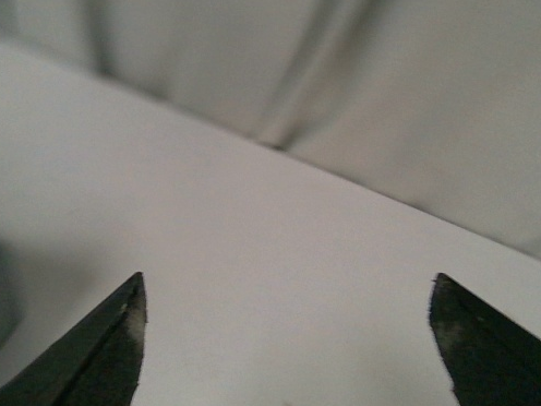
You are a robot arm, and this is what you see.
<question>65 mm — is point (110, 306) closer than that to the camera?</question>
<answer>no</answer>
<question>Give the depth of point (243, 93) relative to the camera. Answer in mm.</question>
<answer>That's 411 mm.</answer>
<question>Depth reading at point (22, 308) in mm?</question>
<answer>That's 278 mm.</answer>
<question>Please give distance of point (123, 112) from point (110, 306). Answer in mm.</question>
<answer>Roughly 388 mm in a straight line.</answer>
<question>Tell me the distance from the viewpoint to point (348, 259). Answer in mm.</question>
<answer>398 mm.</answer>
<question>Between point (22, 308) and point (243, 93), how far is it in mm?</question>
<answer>That's roughly 259 mm.</answer>
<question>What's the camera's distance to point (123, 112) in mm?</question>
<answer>Roughly 435 mm.</answer>
